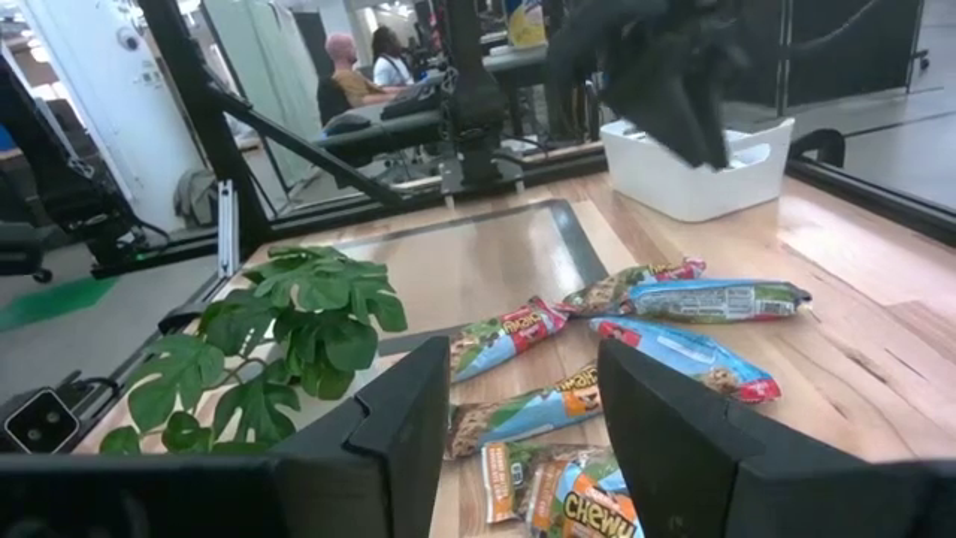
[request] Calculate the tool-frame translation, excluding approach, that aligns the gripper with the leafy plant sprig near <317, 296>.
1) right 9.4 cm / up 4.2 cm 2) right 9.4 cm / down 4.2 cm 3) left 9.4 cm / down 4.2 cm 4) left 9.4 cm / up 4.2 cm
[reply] 3
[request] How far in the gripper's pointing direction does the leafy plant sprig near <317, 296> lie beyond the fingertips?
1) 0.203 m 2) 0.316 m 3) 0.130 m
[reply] 3
